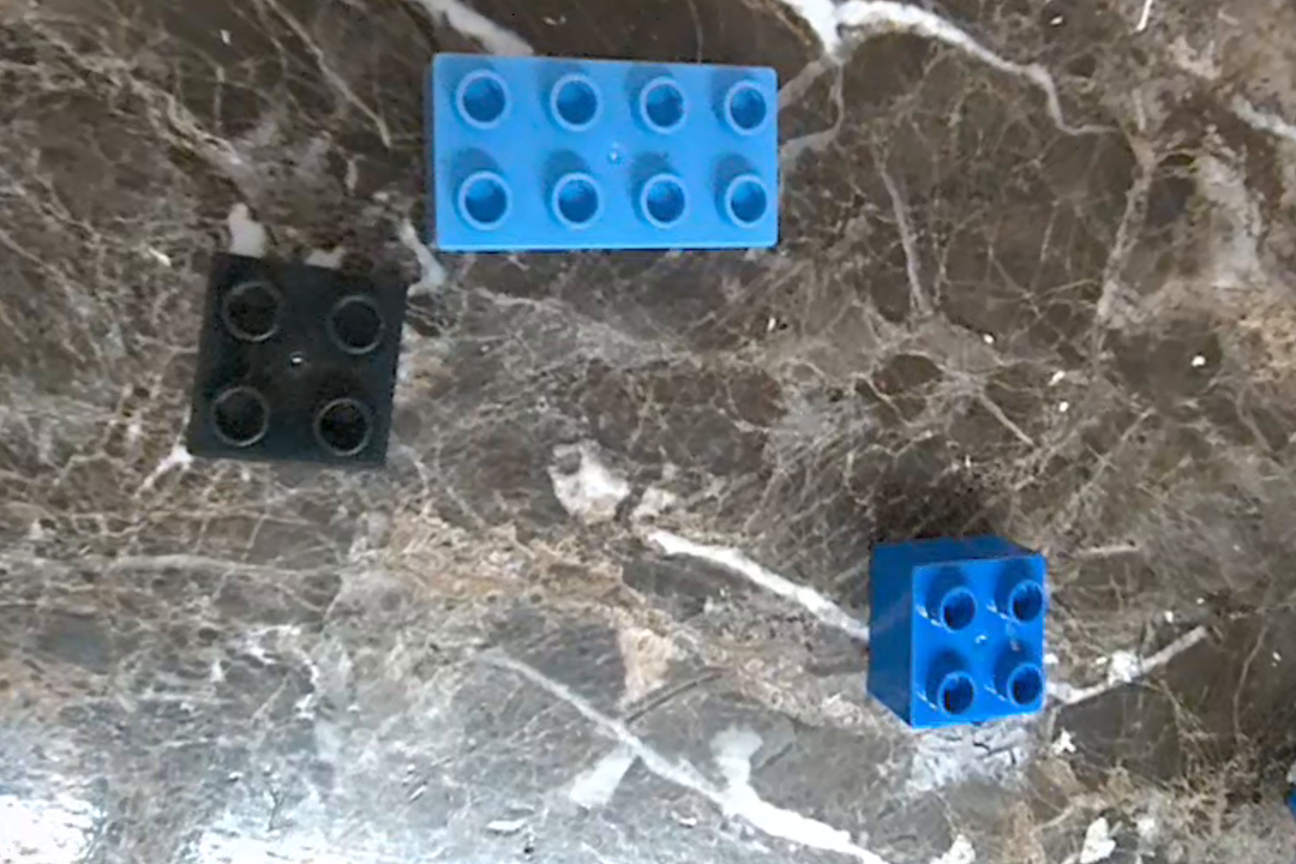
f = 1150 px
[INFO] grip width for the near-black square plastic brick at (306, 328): 3.1 centimeters
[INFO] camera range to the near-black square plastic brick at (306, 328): 19.2 centimeters
